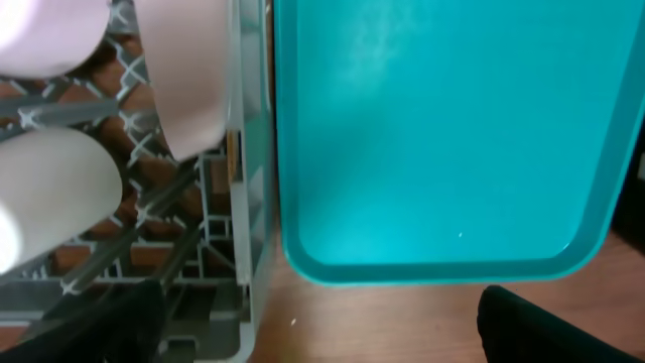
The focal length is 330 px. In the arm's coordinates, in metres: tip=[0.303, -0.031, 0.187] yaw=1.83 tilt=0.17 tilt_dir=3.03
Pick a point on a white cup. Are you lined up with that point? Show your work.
White cup: pixel (52, 29)
Spot straight below the gripper: (308, 155)
Error right in the picture ≈ -0.136 m
Error up in the picture ≈ 0.086 m
Picture right, in the arm's axes = (cos(yaw), sin(yaw)) = (cos(1.83), sin(1.83)) = (-0.256, 0.967)
Picture up, in the arm's axes = (-sin(yaw), cos(yaw)) = (-0.967, -0.256)
Move = error right × picture right + error up × picture up = -0.136 × (-0.256, 0.967) + 0.086 × (-0.967, -0.256) = (-0.048, -0.154) m
New position = tip + move = (0.303, -0.031) + (-0.048, -0.154) = (0.255, -0.185) m
Distance to move = √((-0.048)² + (-0.154)²) = 0.161 m
Lined up (within 0.02 m)? 0.161 ≥ 0.02, so no
